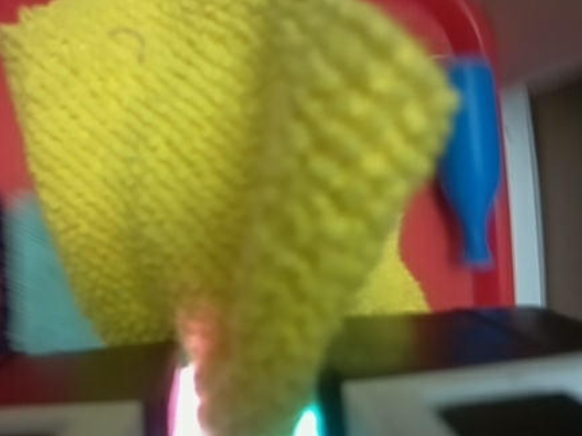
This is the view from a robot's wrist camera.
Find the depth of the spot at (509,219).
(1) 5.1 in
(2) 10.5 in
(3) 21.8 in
(2) 10.5 in
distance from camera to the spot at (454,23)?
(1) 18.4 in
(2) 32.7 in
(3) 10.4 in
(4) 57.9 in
(3) 10.4 in
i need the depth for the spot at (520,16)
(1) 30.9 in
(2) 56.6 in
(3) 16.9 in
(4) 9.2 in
(4) 9.2 in
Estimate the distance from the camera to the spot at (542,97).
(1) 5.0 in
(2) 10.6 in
(2) 10.6 in
